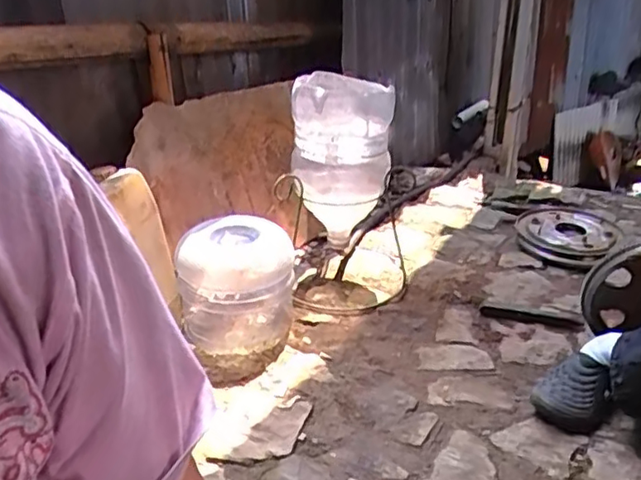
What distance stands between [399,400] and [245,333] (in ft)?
1.25

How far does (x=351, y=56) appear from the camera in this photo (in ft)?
5.81

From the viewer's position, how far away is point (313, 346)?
139.8 centimetres

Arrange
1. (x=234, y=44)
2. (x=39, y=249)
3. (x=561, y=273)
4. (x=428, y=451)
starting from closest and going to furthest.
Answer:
(x=39, y=249) → (x=428, y=451) → (x=234, y=44) → (x=561, y=273)

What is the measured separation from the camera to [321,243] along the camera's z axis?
173.5cm

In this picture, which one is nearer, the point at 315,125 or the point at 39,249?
the point at 39,249

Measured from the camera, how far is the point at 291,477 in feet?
3.47

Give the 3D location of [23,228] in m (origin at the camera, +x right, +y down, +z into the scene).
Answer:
(-0.118, -0.005, 0.246)

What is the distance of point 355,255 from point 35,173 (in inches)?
62.18

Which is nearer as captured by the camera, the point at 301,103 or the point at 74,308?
the point at 74,308

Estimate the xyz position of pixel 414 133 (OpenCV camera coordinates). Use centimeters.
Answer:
(32.3, -36.6, 211.8)

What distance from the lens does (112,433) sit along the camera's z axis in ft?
0.99

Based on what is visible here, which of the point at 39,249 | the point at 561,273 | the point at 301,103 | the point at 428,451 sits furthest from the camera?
the point at 561,273

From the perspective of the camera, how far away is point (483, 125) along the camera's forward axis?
2.29 m

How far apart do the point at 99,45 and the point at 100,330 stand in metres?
1.10

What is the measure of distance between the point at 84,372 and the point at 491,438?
1.03m

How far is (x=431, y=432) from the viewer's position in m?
1.16

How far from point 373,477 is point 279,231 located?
0.55 m

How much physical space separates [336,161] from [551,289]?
671 mm

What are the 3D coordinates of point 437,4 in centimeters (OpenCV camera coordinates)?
(33.3, -66.9, 175.1)

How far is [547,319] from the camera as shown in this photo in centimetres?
152.0

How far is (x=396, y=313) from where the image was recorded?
1512 mm

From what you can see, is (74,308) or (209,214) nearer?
(74,308)
